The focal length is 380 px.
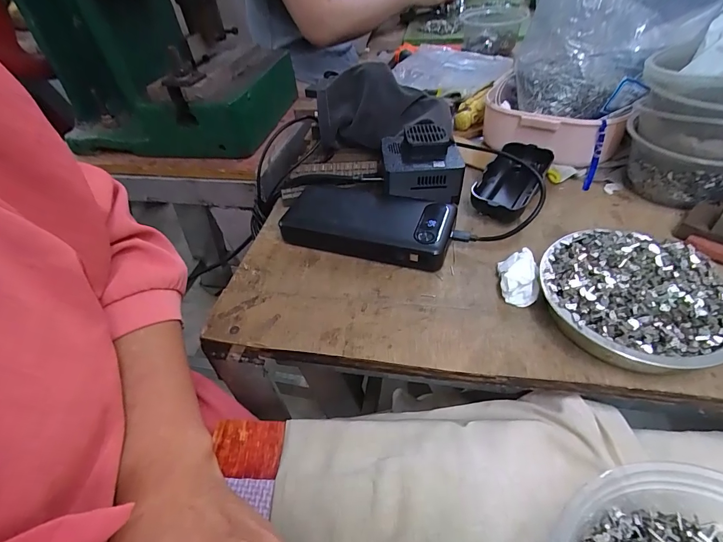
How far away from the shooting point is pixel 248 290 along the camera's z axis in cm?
33.0

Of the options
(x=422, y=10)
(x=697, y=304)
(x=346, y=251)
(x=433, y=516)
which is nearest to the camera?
(x=433, y=516)

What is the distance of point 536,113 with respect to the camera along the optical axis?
1.276ft

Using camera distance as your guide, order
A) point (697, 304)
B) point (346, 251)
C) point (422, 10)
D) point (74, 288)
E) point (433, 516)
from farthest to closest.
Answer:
1. point (422, 10)
2. point (346, 251)
3. point (697, 304)
4. point (433, 516)
5. point (74, 288)

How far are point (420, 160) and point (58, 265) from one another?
29.1cm

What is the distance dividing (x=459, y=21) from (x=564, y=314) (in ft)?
2.172

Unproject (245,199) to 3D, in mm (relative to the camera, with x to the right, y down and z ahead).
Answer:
(-176, -108, 576)

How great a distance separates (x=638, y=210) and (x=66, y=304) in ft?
1.477

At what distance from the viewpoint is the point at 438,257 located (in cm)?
31.5

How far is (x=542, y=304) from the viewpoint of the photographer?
286 millimetres

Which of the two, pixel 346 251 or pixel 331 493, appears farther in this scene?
pixel 346 251

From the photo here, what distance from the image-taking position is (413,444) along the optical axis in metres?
0.256

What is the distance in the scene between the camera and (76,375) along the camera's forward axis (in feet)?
0.586

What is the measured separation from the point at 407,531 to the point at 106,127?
693 mm

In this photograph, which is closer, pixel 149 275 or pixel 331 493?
pixel 331 493

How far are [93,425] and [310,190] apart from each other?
0.280 metres

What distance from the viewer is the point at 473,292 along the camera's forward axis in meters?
0.304

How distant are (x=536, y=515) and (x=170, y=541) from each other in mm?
194

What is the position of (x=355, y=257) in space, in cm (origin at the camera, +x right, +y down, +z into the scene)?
(-0.5, -1.2, 34.4)

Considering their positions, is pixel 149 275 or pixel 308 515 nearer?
pixel 308 515

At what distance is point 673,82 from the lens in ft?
0.966

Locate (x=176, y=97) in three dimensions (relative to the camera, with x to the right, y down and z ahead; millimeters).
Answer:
(-261, -245, 537)

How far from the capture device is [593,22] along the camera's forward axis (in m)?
0.353
